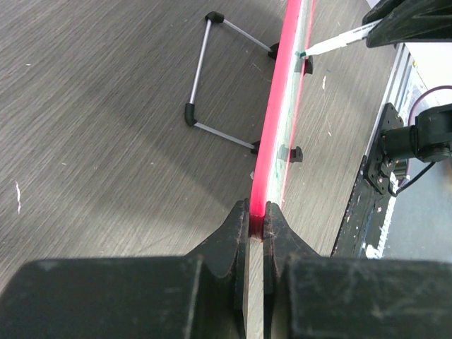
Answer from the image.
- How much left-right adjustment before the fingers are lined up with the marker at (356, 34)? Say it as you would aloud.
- Eight centimetres to the right.
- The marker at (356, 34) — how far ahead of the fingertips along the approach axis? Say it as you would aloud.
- Sixteen centimetres.
